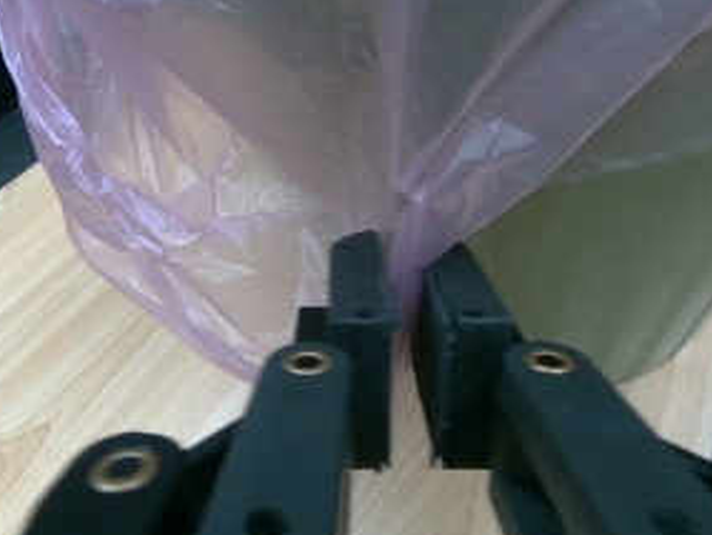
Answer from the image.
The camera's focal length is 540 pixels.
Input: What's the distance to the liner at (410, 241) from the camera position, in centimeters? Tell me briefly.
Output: Somewhere near 9.5 centimetres.
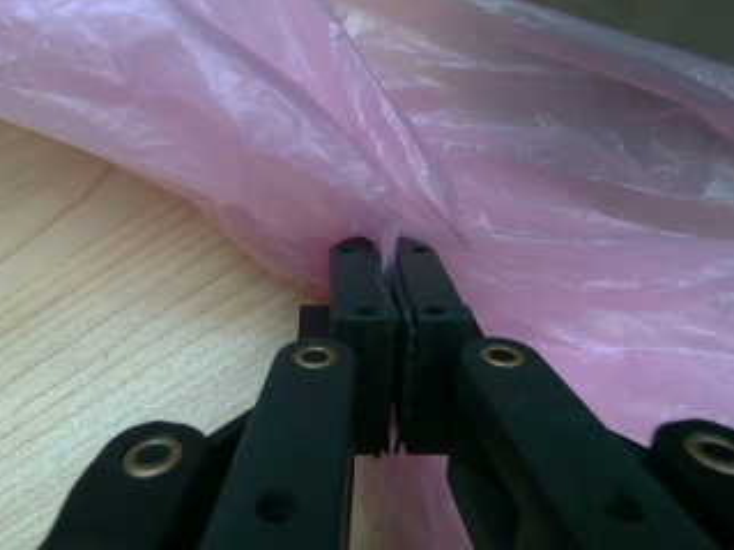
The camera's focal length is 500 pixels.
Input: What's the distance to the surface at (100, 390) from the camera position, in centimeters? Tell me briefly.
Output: Somewhere near 10.4 centimetres.
